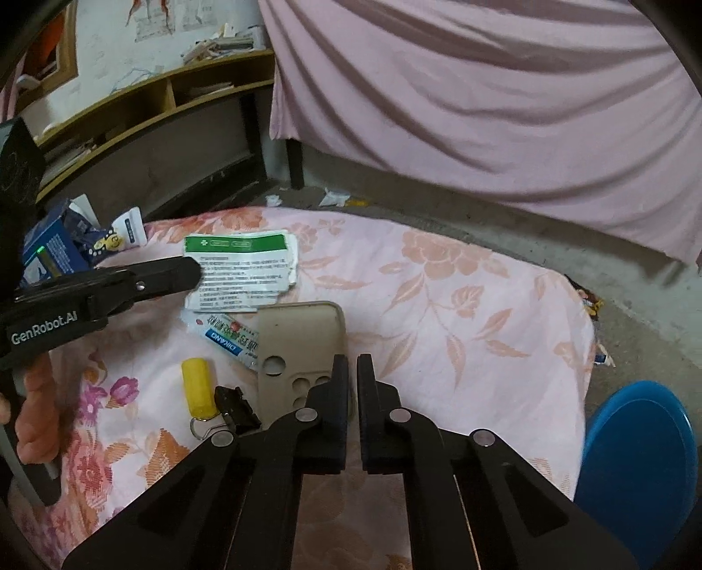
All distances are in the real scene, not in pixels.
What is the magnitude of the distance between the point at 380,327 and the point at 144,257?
227 millimetres

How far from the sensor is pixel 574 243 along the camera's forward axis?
71.5 centimetres

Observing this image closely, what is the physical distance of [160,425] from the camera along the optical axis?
0.324 feet

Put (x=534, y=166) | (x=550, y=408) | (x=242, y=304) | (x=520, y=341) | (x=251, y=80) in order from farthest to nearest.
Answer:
(x=251, y=80)
(x=534, y=166)
(x=242, y=304)
(x=520, y=341)
(x=550, y=408)

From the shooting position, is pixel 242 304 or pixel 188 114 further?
pixel 188 114

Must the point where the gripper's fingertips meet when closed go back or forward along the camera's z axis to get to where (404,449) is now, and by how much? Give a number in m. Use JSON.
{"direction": "back", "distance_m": 0.063}

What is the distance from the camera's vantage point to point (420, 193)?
0.980m

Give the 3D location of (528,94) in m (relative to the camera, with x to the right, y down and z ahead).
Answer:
(0.508, -0.558, 0.473)

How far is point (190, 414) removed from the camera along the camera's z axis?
0.354ft

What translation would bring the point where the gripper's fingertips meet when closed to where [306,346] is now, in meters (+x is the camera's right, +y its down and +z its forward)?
(-0.025, -0.006, 0.017)

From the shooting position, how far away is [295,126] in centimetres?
93.2

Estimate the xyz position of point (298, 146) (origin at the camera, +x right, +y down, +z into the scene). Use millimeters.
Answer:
(-231, -668, 1095)

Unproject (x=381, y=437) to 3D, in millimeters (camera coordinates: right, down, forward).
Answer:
(10, 43, 71)

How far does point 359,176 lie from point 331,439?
1.144 meters

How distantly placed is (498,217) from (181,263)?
1.008 metres

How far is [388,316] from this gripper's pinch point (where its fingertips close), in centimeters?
4.0

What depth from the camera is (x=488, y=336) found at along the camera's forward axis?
135 millimetres

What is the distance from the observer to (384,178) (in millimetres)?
1022

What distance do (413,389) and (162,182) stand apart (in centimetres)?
126.6

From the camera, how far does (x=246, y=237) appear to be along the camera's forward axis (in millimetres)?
162

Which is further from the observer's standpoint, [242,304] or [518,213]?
[518,213]

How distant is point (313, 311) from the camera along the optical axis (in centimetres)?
16.2

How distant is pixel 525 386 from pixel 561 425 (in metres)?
0.031

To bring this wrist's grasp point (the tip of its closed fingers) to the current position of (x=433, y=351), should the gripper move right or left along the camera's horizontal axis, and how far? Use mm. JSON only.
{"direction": "right", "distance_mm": 44}

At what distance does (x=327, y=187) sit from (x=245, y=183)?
1.503ft

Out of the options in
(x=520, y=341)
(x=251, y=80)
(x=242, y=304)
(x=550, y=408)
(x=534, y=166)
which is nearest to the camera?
(x=550, y=408)

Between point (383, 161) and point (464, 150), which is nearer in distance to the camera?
point (464, 150)
